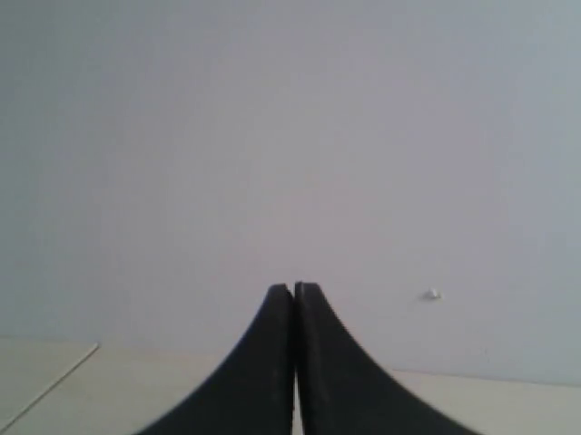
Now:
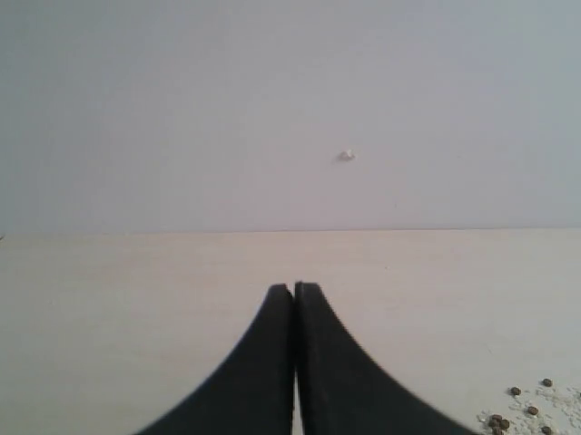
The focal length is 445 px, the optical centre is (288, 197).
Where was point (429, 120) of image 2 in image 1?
[520, 267]
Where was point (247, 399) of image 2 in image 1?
on the gripper
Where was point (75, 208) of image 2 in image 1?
[166, 330]
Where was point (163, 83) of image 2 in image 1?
[260, 220]
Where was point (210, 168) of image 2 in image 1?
hidden
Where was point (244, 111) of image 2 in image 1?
[330, 248]
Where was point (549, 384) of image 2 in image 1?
out of view
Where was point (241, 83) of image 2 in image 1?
[329, 222]
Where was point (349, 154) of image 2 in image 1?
[434, 295]
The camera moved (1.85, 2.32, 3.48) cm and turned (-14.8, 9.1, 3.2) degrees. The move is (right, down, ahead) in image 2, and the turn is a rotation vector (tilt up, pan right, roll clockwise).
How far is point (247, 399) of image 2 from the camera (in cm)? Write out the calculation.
In image 1: it moves with the camera, so can't triangulate
Estimated depth ≈ 6.8 cm
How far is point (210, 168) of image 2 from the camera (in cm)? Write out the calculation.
In image 1: hidden, so can't triangulate
Estimated depth ≈ 67.3 cm
